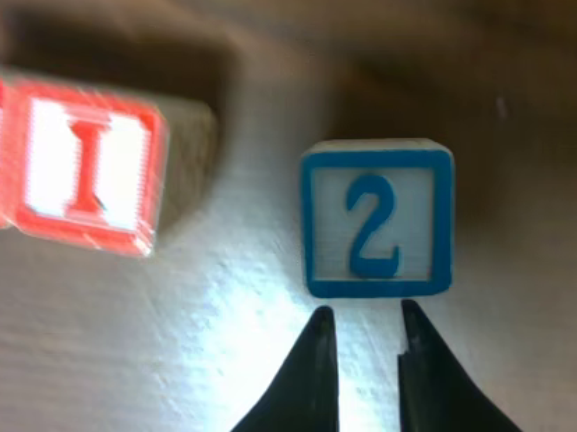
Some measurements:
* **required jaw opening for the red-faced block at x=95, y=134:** 0.028 m
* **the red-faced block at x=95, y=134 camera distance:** 0.088 m
